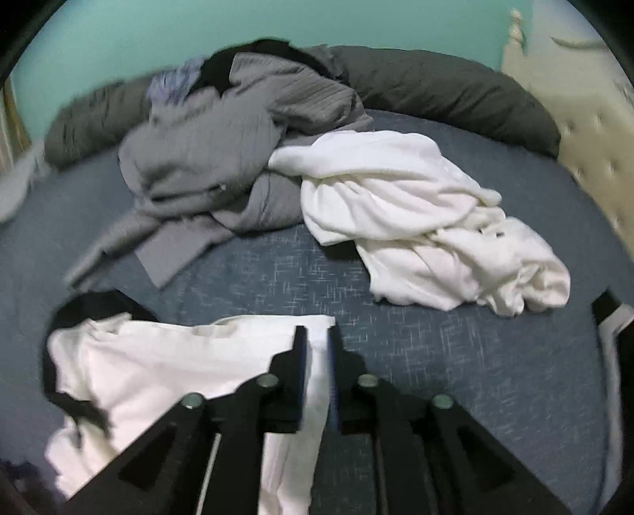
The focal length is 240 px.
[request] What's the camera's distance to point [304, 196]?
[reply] About 9.1 in from the camera.
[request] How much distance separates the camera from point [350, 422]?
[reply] Roughly 2.7 in from the viewpoint.
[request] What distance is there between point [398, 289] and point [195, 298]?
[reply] My estimate is 6.9 in.
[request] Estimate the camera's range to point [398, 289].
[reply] Approximately 7.4 in.
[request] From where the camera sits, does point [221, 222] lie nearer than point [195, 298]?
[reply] no
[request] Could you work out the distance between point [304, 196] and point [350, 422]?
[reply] About 8.1 in, straight-line.
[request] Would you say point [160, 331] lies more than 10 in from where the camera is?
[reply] no
